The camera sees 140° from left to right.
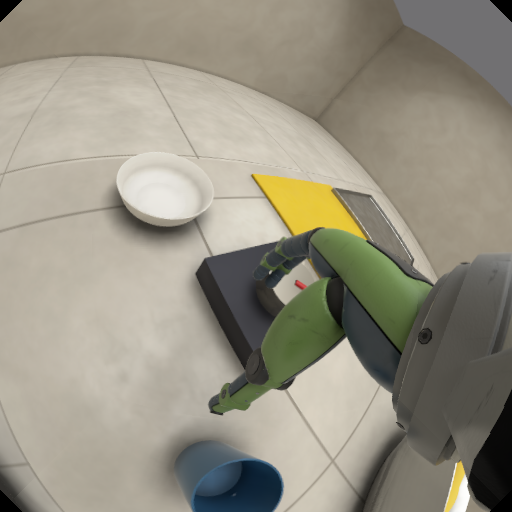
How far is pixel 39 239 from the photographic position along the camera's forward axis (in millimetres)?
195

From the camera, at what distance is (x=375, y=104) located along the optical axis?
2.143m

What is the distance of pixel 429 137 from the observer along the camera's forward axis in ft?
5.778

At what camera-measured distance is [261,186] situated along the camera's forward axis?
559 mm

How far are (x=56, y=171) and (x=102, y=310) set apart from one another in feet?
1.015

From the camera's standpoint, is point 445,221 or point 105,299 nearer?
point 105,299

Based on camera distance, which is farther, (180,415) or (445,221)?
(445,221)

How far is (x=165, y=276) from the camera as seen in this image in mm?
295

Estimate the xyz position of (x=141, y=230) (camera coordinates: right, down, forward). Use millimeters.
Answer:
(-191, -42, 311)

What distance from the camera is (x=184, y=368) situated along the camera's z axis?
0.783 ft

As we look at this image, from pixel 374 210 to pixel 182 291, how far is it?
132.0 centimetres

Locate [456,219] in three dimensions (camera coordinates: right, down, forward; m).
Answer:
(2.582, -0.470, 1.777)

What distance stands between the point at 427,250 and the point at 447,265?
37.3 cm

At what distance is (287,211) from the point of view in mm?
553

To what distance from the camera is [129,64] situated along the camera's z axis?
2.857ft

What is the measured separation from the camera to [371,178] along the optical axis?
2.526 metres

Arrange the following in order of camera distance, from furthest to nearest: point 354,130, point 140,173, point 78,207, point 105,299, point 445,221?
point 354,130
point 445,221
point 140,173
point 78,207
point 105,299

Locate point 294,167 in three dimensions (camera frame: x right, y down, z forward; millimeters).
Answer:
(194, -446, 976)

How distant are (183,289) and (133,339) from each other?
10.8cm

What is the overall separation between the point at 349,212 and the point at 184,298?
78.1 centimetres

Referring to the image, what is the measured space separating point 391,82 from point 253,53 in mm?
2060

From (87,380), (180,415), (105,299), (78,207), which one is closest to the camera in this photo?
(87,380)

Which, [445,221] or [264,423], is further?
[445,221]
